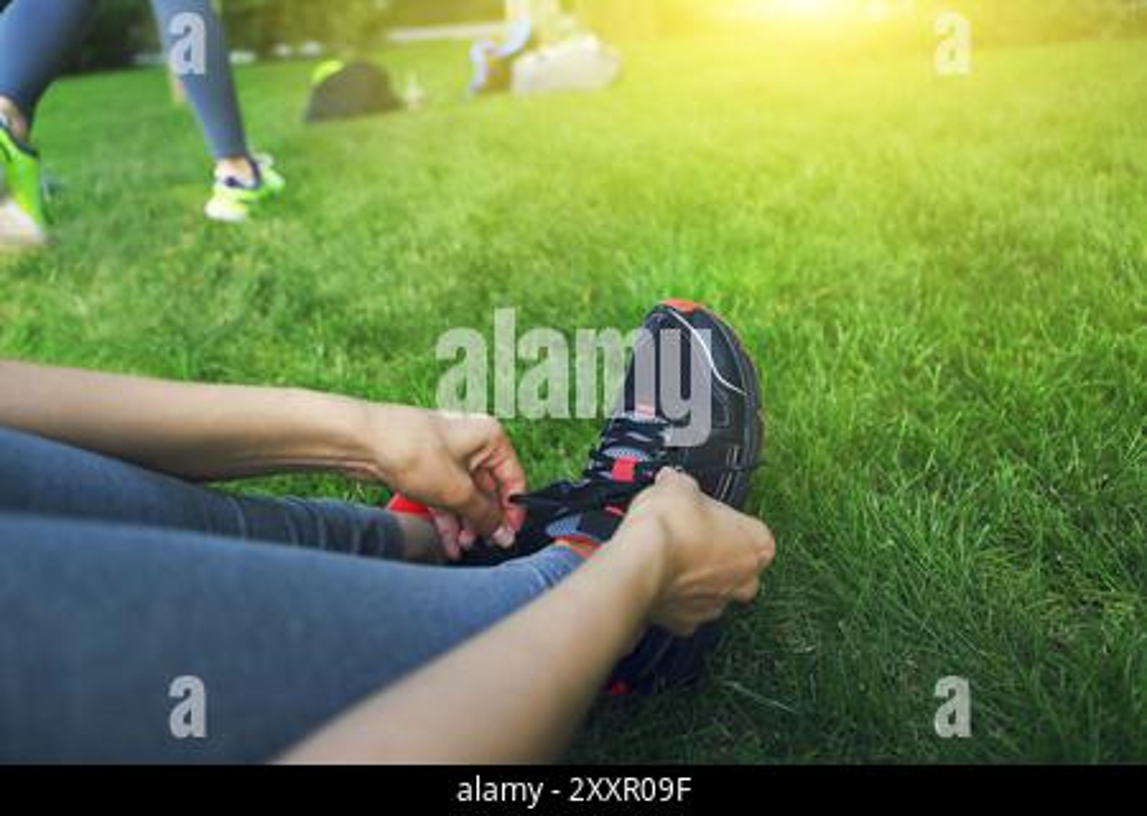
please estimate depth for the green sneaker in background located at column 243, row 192 445 cm
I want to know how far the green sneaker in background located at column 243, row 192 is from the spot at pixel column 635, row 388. 213 cm
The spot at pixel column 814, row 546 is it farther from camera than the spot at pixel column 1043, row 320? no
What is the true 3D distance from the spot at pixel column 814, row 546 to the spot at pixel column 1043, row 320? 75 cm
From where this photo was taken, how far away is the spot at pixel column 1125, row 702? 207 cm
